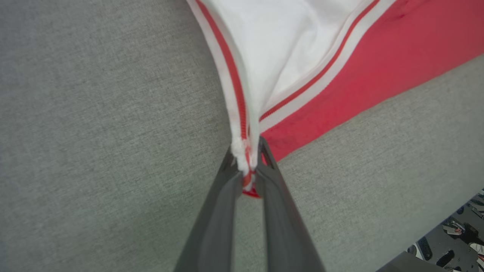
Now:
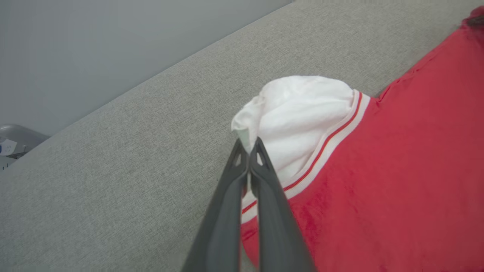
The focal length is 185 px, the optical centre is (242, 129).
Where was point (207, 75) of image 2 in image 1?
out of view
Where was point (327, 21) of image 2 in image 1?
out of view
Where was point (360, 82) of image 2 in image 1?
out of view
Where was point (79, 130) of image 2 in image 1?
out of view
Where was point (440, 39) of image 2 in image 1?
out of view
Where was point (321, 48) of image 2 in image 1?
out of view
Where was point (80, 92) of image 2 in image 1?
out of view
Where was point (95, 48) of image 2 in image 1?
out of view
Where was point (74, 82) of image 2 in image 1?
out of view
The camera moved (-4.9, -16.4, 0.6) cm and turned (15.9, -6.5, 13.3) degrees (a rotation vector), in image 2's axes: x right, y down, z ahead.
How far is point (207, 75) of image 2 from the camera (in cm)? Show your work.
In image 1: out of view, so can't triangulate
Depth by eye ≈ 23.4 cm
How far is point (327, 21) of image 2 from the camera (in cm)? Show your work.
In image 1: out of view, so can't triangulate
Depth by eye ≈ 26.0 cm
